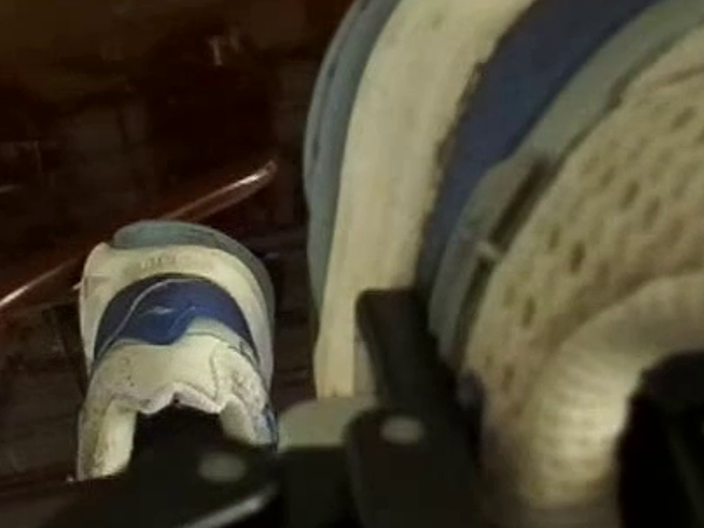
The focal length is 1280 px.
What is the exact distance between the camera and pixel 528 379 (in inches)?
4.81

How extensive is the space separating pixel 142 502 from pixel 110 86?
60.4cm

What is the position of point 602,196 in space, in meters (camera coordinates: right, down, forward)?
(0.022, -0.006, 0.116)

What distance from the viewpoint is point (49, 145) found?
27.92 inches

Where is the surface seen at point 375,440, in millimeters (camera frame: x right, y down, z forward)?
(2, 17, 123)

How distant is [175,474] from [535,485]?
0.112ft

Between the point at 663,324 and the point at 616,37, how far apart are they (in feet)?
0.101

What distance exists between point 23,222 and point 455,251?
62.7cm

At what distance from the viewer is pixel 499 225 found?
0.129 metres

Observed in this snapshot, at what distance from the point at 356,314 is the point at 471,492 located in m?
0.050

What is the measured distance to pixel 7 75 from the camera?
686mm

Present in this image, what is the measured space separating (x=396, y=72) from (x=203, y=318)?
1.188 ft

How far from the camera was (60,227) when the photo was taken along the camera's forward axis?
735 mm

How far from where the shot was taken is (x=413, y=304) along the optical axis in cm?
15.9

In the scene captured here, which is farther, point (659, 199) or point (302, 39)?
point (302, 39)

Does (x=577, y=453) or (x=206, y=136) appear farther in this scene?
(x=206, y=136)

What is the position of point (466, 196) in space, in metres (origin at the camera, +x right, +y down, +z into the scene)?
(0.012, -0.007, 0.139)

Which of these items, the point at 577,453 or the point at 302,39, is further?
the point at 302,39

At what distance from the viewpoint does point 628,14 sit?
0.127 m

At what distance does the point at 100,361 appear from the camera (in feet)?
1.716

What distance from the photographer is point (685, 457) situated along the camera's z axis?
0.390 ft
